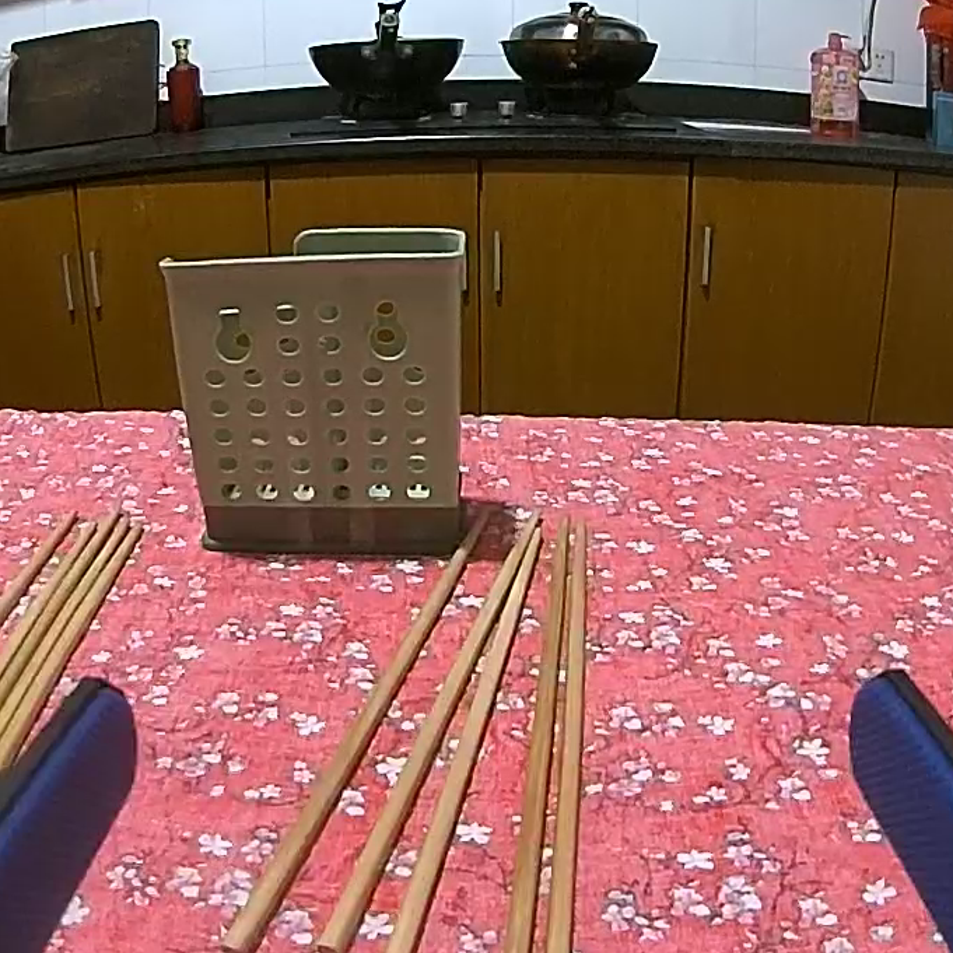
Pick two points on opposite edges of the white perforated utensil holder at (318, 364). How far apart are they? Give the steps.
Real span ~ 12.7 cm
Opposite edges: (184, 391), (459, 391)
Span in pixels = 459 - 184 = 275 px
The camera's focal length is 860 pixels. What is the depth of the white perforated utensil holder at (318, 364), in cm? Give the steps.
Depth = focal length * real span / span in pixels = 860 * 12.7 / 275 = 39.7 cm
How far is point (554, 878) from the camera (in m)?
0.23
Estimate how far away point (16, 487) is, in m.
0.46
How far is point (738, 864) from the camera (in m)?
0.23
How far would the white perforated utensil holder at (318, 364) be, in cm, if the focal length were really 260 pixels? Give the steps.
Depth = focal length * real span / span in pixels = 260 * 12.7 / 275 = 12.0 cm
